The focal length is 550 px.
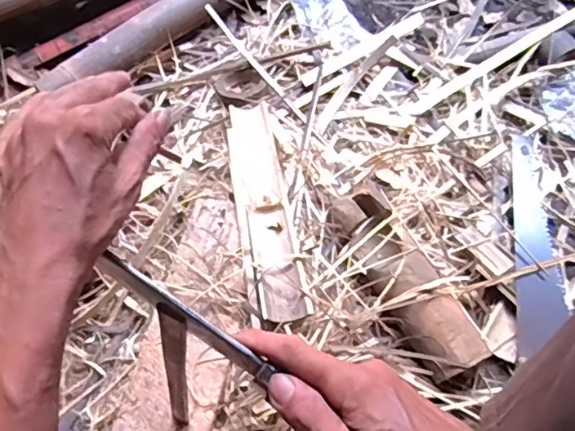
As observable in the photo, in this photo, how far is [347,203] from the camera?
0.788 metres

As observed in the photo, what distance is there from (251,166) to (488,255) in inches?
14.80

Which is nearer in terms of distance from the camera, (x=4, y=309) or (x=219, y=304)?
(x=4, y=309)

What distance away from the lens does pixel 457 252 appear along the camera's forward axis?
0.821 metres

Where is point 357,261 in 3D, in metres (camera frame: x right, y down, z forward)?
(0.101, 0.067, 0.791)

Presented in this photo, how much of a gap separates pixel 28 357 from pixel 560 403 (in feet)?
1.439

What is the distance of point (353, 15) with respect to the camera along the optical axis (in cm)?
106.6

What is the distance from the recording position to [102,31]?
104.7 cm

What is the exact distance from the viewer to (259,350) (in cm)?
32.1

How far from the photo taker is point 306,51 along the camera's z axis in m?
0.996

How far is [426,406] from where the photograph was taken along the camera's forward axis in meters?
0.316

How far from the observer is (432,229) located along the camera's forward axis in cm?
83.1

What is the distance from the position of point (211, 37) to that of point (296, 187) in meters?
0.383

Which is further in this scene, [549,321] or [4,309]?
[549,321]

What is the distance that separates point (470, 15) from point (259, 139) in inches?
22.06

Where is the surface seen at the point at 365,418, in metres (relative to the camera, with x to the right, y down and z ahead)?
(0.043, 0.111, 0.298)

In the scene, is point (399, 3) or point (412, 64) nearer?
point (412, 64)

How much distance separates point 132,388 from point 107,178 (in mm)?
482

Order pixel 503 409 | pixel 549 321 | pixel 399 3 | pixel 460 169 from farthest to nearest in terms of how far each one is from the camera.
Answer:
pixel 399 3, pixel 460 169, pixel 549 321, pixel 503 409

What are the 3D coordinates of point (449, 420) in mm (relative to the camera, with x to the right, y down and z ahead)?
(93, 118, 314)

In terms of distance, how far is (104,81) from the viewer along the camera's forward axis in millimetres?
348

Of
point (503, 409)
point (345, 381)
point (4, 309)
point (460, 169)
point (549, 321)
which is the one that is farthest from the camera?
point (460, 169)

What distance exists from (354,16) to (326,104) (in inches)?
9.01
